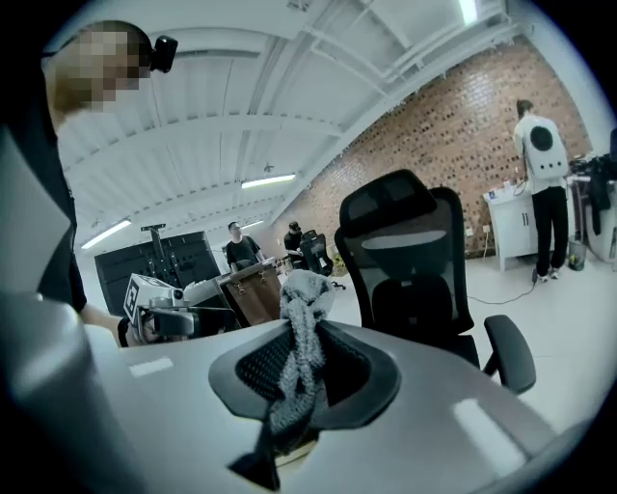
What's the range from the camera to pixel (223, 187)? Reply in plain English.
The depth of pixel (223, 187) is 8.9 feet.
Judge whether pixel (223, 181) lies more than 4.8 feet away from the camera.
yes
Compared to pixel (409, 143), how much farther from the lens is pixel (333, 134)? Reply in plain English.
Pixel (333, 134) is farther from the camera than pixel (409, 143) by 2.3 feet.
